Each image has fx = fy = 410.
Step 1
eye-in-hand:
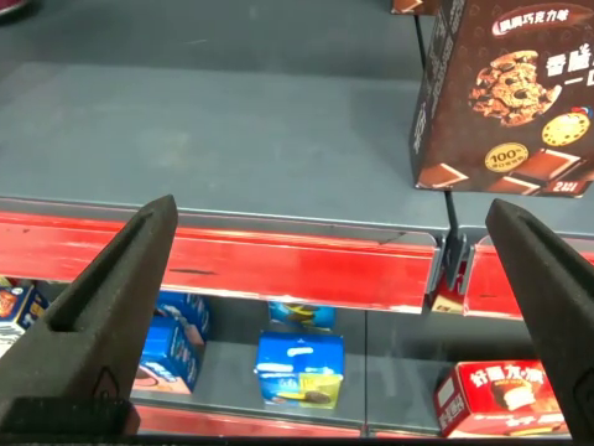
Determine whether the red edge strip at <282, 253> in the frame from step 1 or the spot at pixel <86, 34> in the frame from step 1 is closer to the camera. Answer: The red edge strip at <282, 253> in the frame from step 1.
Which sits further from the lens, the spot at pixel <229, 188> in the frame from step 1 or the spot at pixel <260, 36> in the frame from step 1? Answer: The spot at pixel <260, 36> in the frame from step 1.
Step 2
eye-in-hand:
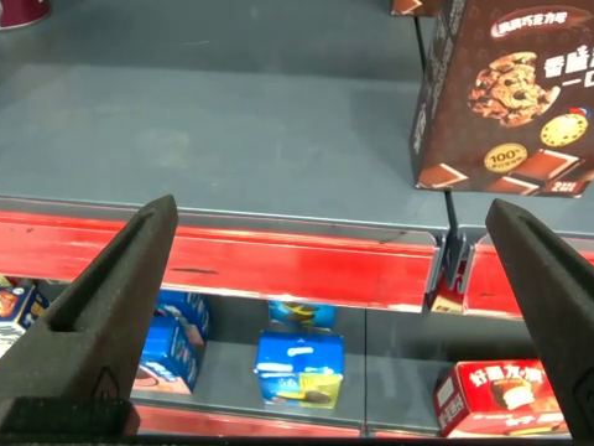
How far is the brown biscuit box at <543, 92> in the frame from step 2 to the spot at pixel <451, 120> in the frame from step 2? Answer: 3.9 cm.
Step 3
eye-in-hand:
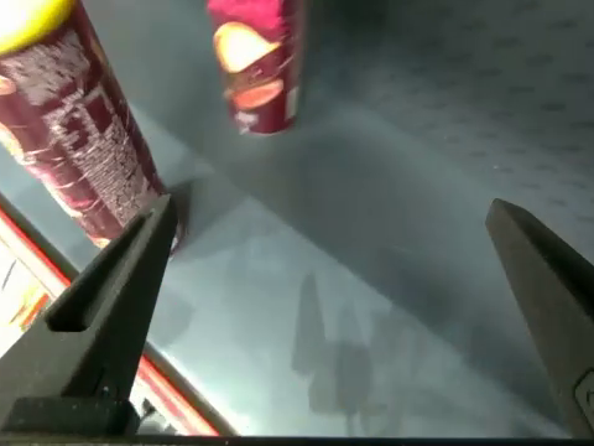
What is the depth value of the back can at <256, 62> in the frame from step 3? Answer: 32.2 cm.
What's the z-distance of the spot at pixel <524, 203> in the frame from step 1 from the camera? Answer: 21.3 cm.
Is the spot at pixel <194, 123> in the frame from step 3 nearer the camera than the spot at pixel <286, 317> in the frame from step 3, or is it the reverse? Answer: The spot at pixel <286, 317> in the frame from step 3.
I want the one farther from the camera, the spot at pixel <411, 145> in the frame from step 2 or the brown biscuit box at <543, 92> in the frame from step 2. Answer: The spot at pixel <411, 145> in the frame from step 2.
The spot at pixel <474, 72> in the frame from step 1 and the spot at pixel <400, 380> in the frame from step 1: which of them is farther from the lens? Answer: The spot at pixel <400, 380> in the frame from step 1.
